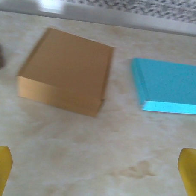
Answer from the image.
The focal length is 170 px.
Q: How much do the fingers need to go left or right to get in line with the thin blue paper box at (175, 85), in centimeters?
A: Right: 18.0 cm.
Q: How far apart sideways are the gripper tips and the brown cardboard box at (66, 70), and in what direction, in centimeters?
A: Left: 5.1 cm.
Q: Advance the TCP 10 cm along its approach direction: would it remain short of the brown cardboard box at (66, 70)? True or false?
A: True.
